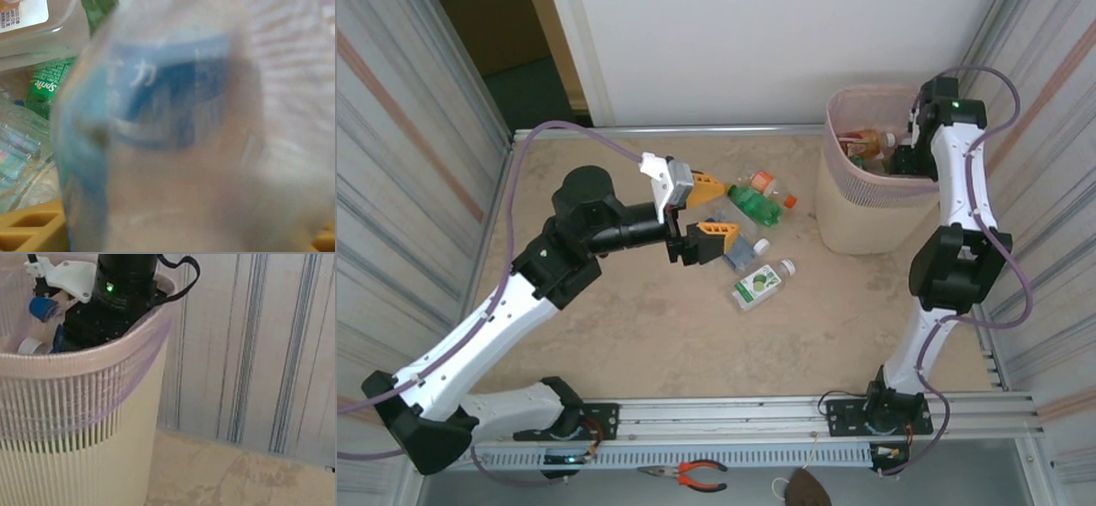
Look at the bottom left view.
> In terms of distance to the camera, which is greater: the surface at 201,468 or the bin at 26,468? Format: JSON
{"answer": "surface at 201,468"}
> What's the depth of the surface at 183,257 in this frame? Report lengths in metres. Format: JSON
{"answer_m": 0.713}
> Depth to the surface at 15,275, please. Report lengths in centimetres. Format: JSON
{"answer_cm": 59.7}
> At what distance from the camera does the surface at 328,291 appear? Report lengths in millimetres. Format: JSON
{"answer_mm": 661}
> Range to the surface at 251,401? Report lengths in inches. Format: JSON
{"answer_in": 31.2}
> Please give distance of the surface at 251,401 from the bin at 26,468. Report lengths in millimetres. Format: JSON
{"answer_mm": 441}
